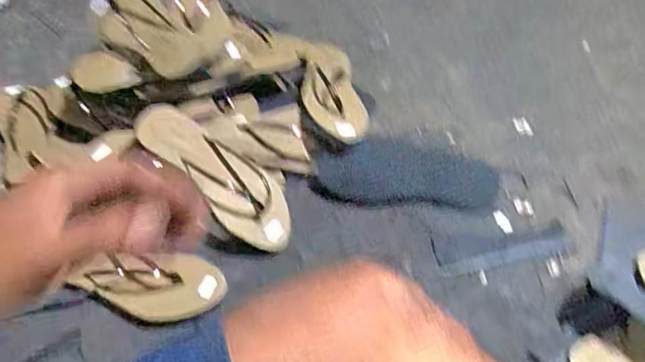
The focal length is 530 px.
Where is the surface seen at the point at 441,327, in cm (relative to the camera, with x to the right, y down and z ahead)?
(7.5, 9.2, 33.0)

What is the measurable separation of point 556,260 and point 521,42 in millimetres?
593

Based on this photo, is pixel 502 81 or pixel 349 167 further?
pixel 502 81

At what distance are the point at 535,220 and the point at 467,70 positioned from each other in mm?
487

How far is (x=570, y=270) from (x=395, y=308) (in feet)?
1.449

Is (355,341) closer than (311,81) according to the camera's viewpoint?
Yes

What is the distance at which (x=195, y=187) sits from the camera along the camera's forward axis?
64.3cm

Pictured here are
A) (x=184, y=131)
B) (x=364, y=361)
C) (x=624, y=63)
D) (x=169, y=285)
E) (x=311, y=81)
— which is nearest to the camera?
(x=364, y=361)

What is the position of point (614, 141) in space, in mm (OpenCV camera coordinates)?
(480, -64, 868)

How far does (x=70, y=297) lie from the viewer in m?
0.631

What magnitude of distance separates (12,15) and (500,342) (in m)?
1.043

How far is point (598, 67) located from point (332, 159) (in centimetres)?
62.9

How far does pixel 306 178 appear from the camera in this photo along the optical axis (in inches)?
29.15

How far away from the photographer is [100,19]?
76.0cm

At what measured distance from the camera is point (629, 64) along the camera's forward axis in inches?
40.37

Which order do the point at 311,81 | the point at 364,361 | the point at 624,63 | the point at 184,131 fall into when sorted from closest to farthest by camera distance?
the point at 364,361 → the point at 184,131 → the point at 311,81 → the point at 624,63

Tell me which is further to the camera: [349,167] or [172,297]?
[349,167]

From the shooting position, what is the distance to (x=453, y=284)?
649mm

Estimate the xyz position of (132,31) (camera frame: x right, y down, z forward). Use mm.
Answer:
(-256, -202, 714)

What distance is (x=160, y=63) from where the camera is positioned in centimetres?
71.8

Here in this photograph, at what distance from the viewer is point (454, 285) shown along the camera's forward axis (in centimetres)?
64.8

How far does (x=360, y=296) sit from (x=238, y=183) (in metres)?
0.394

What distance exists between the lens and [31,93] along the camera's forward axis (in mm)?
813
